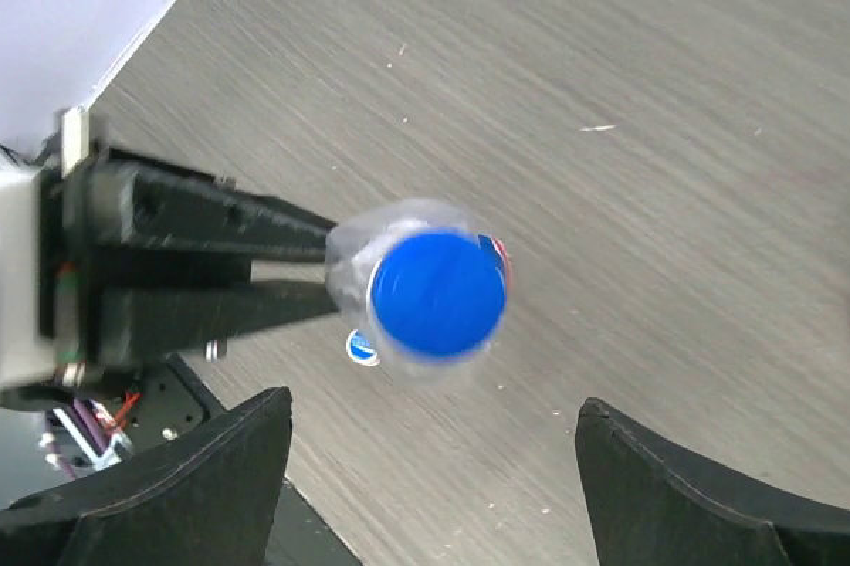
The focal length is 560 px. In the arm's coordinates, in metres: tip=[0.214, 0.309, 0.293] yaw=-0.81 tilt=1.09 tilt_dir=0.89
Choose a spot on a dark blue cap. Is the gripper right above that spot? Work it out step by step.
Dark blue cap: at (436, 284)
Going straight down, the gripper lands at: (528, 436)
Gap right in the image ≈ 0.010 m, ignoring height (the point only appears left of the landing spot because of the viewpoint)
Gap up in the image ≈ 0.025 m
Image right, in the arm's axes = (cos(yaw), sin(yaw)) = (cos(-0.81), sin(-0.81)) = (0.689, -0.724)
Image up, in the arm's axes = (-sin(yaw), cos(yaw)) = (0.724, 0.689)
Move = gap right * image right + gap up * image up = 0.010 * (0.689, -0.724) + 0.025 * (0.724, 0.689) = (0.025, 0.010) m
New position = tip + move = (0.214, 0.309) + (0.025, 0.010) = (0.239, 0.319) m
Length of the move = sqrt(0.025^2 + 0.010^2) = 0.027 m
Lined up (within 0.02 m)? 0.027 >= 0.02, so no
